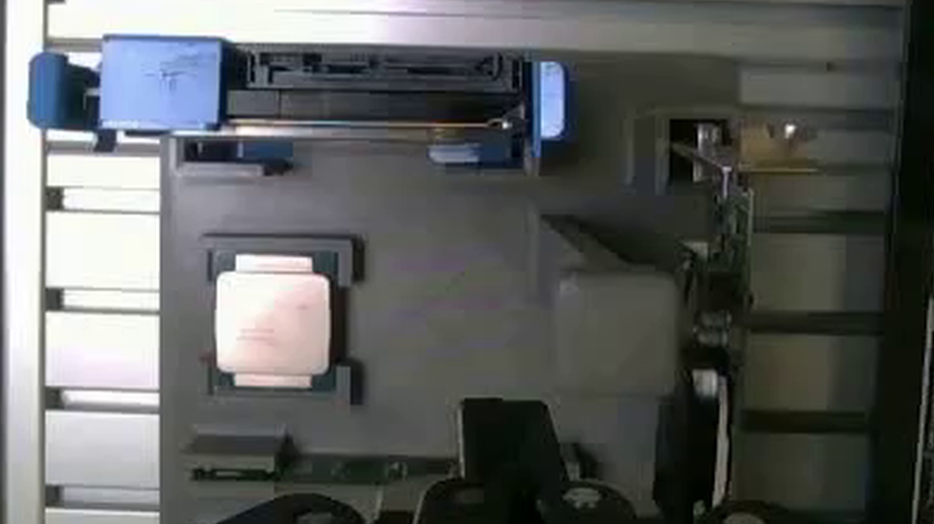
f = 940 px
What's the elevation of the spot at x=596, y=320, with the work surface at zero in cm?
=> Its height is 14.8 cm.
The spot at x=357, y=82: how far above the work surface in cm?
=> It's 15.8 cm up.
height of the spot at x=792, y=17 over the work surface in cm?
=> It's 0.0 cm up.
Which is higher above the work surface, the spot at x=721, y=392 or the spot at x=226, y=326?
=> It's the spot at x=721, y=392.
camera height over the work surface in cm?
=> The camera is at 36.3 cm.
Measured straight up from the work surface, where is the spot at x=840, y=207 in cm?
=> It's 0.0 cm up.
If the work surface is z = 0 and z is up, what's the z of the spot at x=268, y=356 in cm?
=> Its height is 2.4 cm.
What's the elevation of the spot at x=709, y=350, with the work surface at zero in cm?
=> Its height is 7.3 cm.
